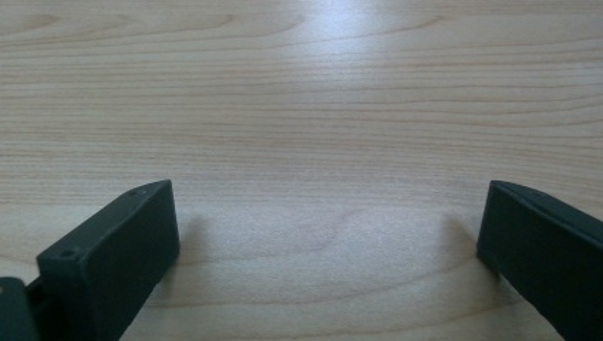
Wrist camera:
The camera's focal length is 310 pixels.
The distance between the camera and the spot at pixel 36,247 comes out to 9.7 cm.
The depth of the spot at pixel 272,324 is 8.7 cm.
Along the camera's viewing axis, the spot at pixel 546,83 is 12.6 cm out.
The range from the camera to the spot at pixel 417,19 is 14.4 cm.
